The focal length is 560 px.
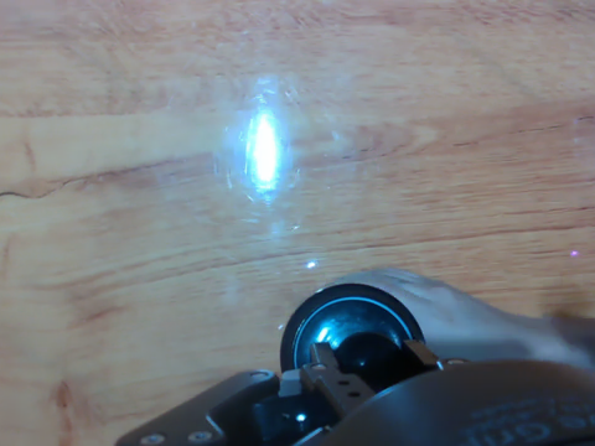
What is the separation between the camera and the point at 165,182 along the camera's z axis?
0.380 meters

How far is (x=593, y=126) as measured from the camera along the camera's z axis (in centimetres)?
37.5

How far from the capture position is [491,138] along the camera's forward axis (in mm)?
376

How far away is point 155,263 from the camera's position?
37.9 cm

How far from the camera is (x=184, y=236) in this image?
379mm

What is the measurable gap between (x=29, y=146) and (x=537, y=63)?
0.347 m

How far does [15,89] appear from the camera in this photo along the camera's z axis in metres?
0.384

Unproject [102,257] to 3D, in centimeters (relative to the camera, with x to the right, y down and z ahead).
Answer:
(-13.4, 2.3, 38.0)

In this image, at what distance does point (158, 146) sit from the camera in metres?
0.381

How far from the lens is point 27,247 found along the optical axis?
38.1 centimetres

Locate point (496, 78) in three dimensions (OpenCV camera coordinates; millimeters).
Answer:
(131, -95, 377)

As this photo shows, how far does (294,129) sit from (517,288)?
0.180 metres

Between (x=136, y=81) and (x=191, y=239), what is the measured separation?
4.55 inches

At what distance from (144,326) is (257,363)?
0.266ft

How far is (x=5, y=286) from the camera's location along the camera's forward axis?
1.250 feet

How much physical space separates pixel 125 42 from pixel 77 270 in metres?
0.161

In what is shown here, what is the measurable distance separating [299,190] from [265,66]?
0.287 ft

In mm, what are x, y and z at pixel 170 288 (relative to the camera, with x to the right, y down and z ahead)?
(-87, 44, 379)
